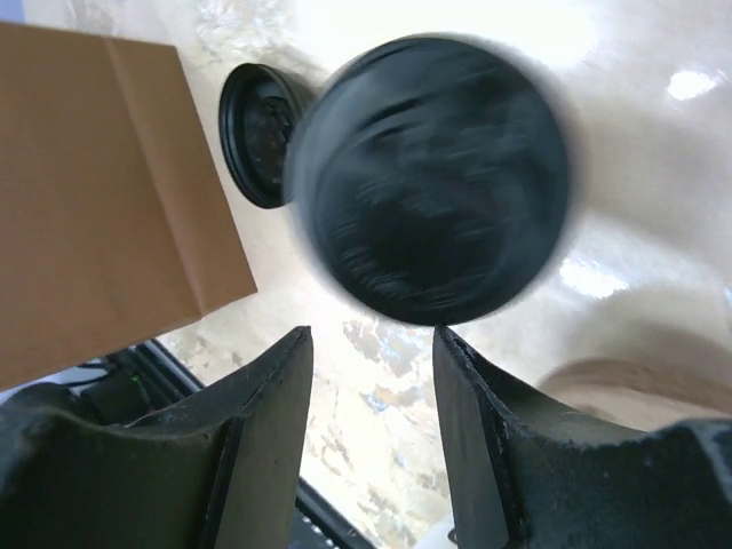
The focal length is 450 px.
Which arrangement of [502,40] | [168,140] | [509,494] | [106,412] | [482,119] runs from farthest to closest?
[106,412] > [168,140] > [502,40] > [482,119] > [509,494]

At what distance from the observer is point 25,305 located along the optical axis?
25.8 centimetres

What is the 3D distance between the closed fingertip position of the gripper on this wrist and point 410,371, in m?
0.168

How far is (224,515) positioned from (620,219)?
0.679 feet

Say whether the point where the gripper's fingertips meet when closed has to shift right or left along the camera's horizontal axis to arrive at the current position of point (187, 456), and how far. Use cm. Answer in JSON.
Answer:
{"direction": "left", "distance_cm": 2.0}

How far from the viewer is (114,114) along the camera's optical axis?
1.028ft

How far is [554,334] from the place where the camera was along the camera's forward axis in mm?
242

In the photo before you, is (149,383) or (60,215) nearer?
(60,215)

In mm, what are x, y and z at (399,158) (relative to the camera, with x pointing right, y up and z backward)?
(8, 38, -138)

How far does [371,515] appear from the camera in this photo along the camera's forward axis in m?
0.379

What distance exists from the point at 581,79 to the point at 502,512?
19.8cm

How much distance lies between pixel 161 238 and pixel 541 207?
278 mm

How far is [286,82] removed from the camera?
27.7cm

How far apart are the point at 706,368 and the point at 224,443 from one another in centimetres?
22.4

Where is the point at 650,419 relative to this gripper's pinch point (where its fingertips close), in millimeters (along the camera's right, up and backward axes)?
(102, -32, -13)

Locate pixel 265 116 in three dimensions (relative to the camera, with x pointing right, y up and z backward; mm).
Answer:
(-75, 113, -306)

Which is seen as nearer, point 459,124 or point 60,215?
point 459,124

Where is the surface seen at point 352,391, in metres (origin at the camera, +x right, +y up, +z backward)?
(-0.017, -0.085, -0.349)

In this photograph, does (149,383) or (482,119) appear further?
(149,383)

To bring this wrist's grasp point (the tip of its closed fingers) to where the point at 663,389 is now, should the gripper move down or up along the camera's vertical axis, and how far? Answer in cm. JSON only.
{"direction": "down", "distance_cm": 2.2}

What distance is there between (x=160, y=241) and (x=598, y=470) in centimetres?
33.3

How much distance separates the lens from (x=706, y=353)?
202 mm

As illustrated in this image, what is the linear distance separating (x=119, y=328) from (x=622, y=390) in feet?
0.955

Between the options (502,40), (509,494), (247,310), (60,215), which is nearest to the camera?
(509,494)

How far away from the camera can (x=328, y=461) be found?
1.291 ft

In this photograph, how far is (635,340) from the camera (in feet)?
0.717

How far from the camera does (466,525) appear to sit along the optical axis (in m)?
0.095
